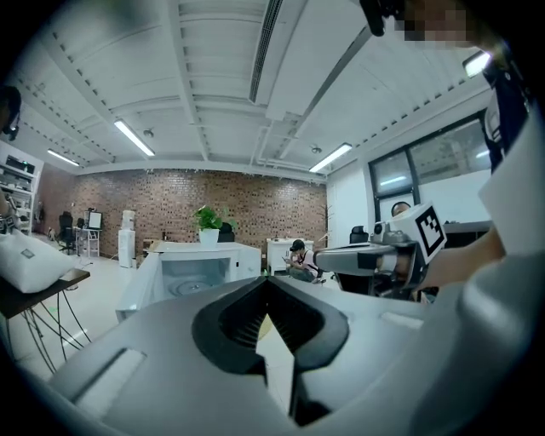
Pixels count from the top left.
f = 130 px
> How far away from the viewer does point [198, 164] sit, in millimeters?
2912 mm
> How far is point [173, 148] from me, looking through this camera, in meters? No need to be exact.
2.55 m
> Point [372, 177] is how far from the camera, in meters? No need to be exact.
2.54 m
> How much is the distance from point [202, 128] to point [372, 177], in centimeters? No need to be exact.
391 cm
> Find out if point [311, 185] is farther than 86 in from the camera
yes
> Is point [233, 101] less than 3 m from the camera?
yes
